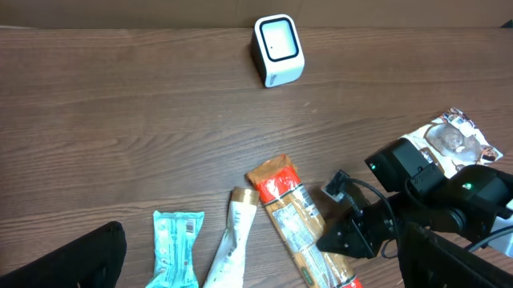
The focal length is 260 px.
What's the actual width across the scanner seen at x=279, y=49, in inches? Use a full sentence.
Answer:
The span of the scanner seen at x=279, y=49 from edge to edge is 4.0 in.
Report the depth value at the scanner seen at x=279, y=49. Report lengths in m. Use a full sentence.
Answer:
From the viewpoint of this photo, the scanner seen at x=279, y=49 is 0.531 m away.
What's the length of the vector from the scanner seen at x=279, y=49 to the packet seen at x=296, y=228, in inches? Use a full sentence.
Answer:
The distance of the scanner seen at x=279, y=49 from the packet seen at x=296, y=228 is about 13.9 in.
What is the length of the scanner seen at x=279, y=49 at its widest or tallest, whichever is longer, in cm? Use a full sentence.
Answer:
The estimate for the length of the scanner seen at x=279, y=49 is 14.1 cm.
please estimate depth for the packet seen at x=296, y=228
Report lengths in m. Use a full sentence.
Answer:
The packet seen at x=296, y=228 is at a depth of 0.468 m.
